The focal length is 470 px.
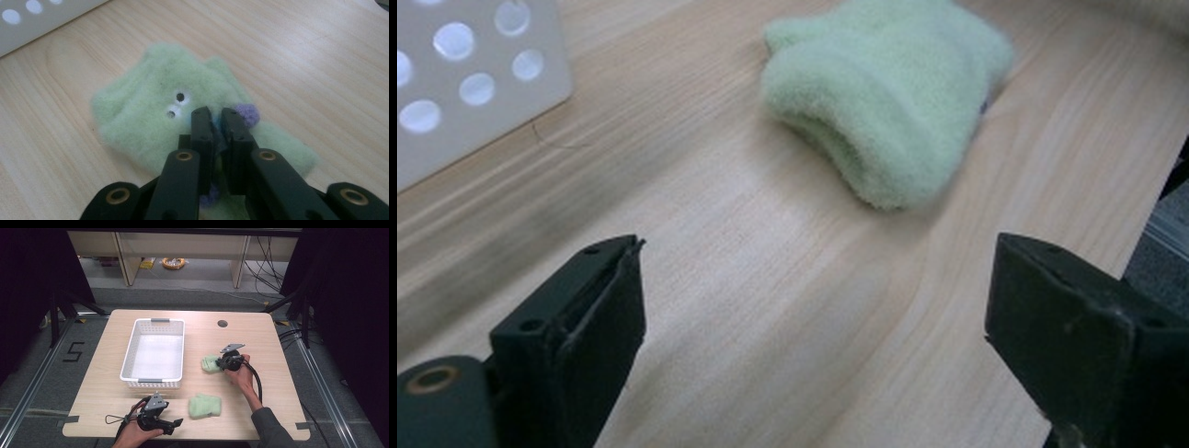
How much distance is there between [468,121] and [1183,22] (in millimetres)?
350

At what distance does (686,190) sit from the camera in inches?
5.65

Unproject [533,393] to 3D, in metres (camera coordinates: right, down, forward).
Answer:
(-0.035, 0.022, 0.061)

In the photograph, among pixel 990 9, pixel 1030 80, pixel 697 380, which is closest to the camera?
pixel 697 380

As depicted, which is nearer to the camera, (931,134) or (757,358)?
(757,358)

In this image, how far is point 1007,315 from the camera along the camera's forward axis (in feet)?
0.29

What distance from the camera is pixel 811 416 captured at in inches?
4.58

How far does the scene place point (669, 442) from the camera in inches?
4.20

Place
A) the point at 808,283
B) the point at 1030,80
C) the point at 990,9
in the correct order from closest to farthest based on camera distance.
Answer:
1. the point at 808,283
2. the point at 1030,80
3. the point at 990,9

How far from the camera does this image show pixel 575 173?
0.454 feet

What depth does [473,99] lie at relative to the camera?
122 millimetres

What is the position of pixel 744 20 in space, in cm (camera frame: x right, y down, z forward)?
(-2.0, -8.4, 19.3)

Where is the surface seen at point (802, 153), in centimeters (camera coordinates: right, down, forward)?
(0.3, -2.4, 16.1)

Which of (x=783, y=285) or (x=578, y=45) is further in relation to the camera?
(x=578, y=45)

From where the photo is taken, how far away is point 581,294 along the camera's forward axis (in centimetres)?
7.0

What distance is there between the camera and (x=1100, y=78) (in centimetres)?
22.3

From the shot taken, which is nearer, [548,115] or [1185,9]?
[548,115]

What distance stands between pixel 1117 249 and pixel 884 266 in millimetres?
90

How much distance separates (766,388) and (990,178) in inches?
4.46

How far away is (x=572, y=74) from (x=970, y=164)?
0.15m

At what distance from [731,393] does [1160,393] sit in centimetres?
8.5

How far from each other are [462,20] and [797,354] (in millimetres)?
114

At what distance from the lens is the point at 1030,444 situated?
12.4 cm
